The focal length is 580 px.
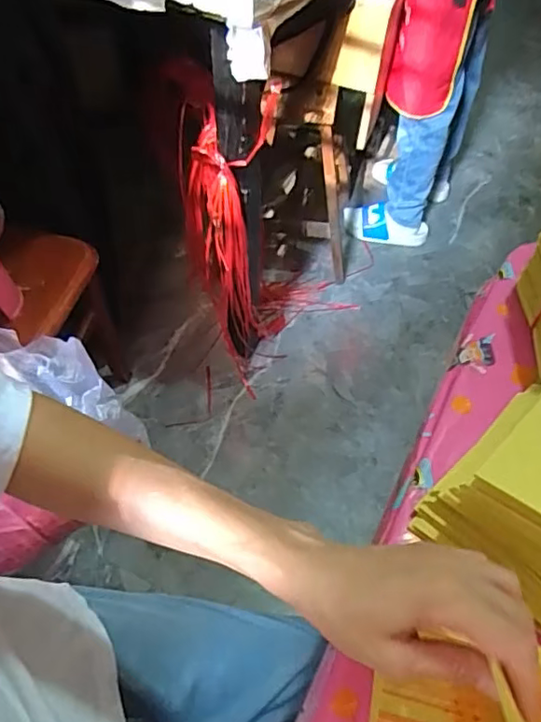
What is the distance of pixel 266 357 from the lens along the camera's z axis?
1.426m

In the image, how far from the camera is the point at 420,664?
293mm

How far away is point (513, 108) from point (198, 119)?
1.231 m

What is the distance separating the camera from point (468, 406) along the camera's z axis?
1.606 ft

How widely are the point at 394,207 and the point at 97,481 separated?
55.50 inches

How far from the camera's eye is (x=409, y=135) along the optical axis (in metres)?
1.418

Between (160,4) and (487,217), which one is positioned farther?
(487,217)

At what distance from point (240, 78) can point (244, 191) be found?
208 mm

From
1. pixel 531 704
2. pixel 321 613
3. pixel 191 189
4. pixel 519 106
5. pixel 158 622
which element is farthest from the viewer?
pixel 519 106

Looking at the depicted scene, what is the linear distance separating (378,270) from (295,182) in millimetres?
368

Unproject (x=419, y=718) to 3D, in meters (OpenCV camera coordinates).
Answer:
(0.093, 0.224, 0.351)

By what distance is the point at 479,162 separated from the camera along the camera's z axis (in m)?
1.860

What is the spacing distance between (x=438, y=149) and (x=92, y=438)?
1.305 metres

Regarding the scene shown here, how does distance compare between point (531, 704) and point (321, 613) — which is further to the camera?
point (321, 613)

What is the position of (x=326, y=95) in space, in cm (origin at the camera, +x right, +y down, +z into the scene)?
(11.6, -53.7, 122.4)

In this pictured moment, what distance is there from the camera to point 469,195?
1.742 meters

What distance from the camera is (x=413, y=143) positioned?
141.6cm

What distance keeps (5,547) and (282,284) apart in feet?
3.262

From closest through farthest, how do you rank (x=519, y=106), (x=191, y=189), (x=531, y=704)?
(x=531, y=704)
(x=191, y=189)
(x=519, y=106)

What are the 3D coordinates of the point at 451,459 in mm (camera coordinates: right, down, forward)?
(144, 79, 457)

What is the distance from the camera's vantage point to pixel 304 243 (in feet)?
5.328

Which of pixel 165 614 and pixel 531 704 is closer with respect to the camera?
pixel 531 704

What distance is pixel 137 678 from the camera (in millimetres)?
521
